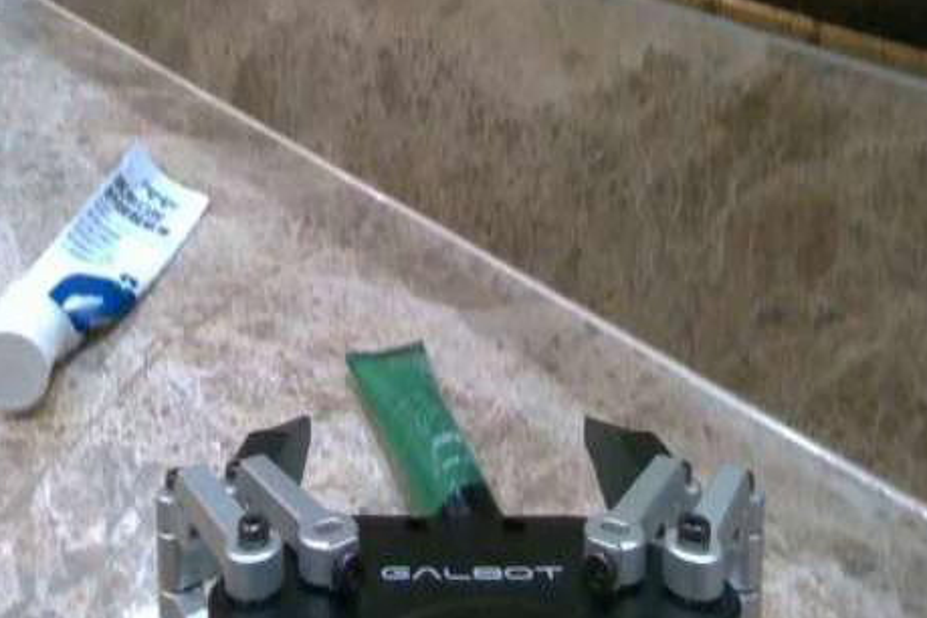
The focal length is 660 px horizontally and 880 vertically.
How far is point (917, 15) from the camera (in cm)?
22.6
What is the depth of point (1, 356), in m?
0.251
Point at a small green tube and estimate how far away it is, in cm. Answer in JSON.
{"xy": [435, 463], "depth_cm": 23.8}
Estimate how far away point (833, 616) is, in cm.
22.7
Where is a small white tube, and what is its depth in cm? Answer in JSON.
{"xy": [108, 257], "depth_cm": 32.3}
